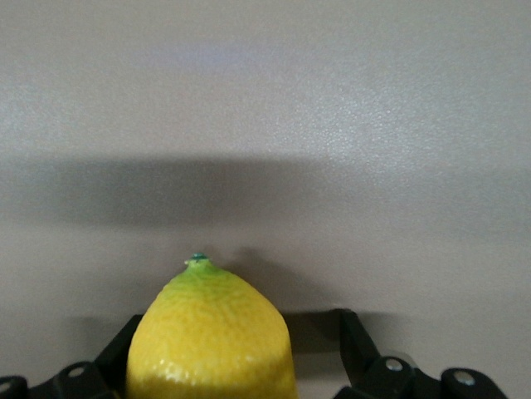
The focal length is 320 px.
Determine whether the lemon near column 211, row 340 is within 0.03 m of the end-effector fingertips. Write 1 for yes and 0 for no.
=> 0
